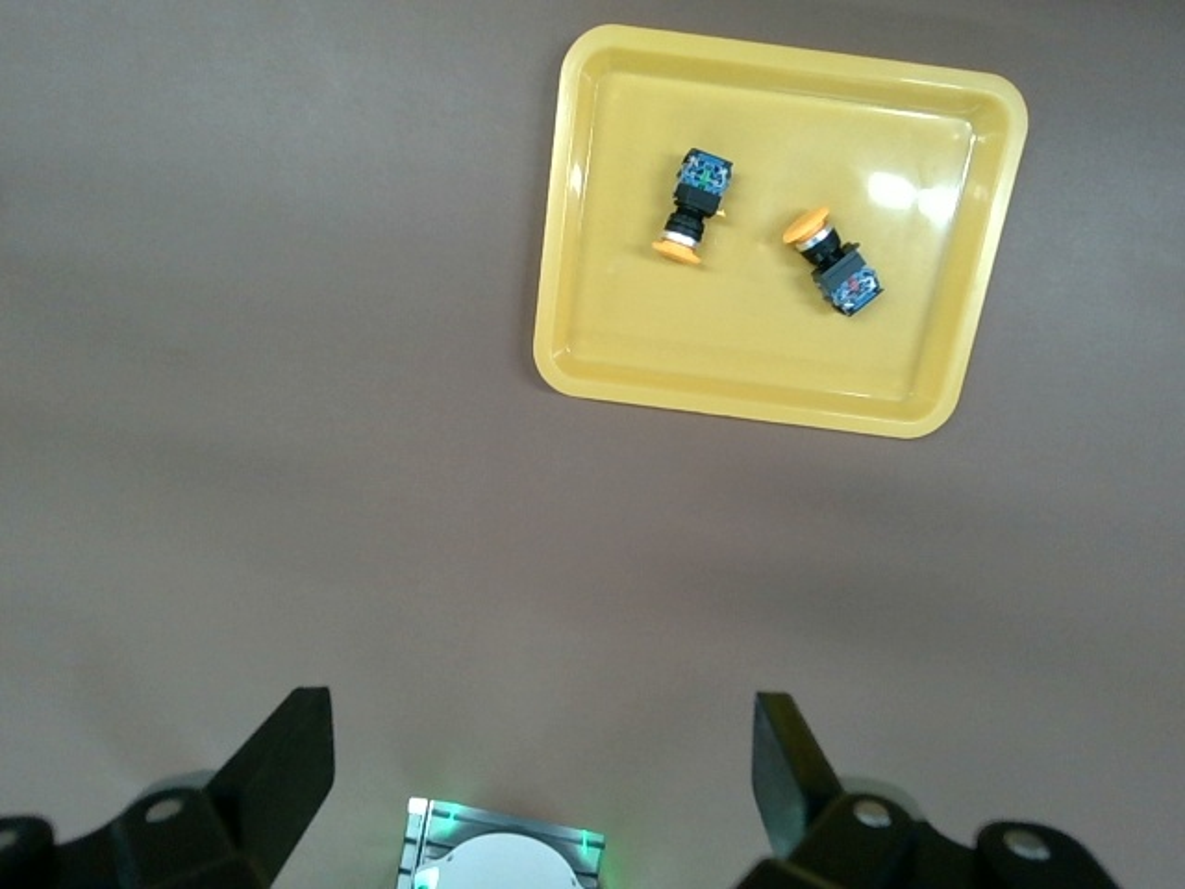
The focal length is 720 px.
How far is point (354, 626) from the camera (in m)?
0.653
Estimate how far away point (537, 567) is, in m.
0.631
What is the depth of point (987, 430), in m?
0.587
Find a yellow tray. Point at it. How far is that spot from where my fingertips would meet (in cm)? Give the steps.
Where the fingertips would meet: at (550, 708), depth ≈ 16.4 cm
Yellow tray: at (902, 147), depth ≈ 53.6 cm
Forward = object depth - fingertip depth = 53.6 - 16.4 = 37.2 cm
Right of the fingertips ≈ 24.1 cm
Down from the fingertips ≈ -28.6 cm
Straight-line distance = √(forward² + right² + down²) = √(37.2² + 24.1² + (-28.6)²) = 52.8 cm
